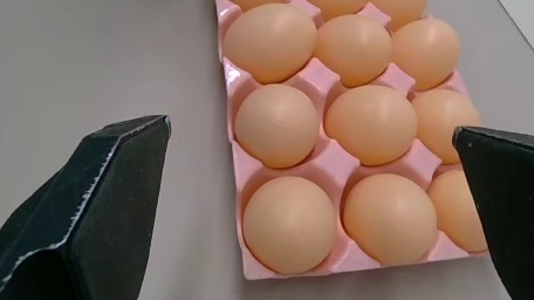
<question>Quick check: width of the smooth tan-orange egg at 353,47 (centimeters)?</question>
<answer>3.9 centimeters.</answer>
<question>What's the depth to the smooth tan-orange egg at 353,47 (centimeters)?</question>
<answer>23.5 centimeters.</answer>
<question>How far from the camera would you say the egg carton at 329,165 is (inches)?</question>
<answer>8.2 inches.</answer>
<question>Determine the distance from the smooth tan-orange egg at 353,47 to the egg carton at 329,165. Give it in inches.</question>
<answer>2.5 inches.</answer>
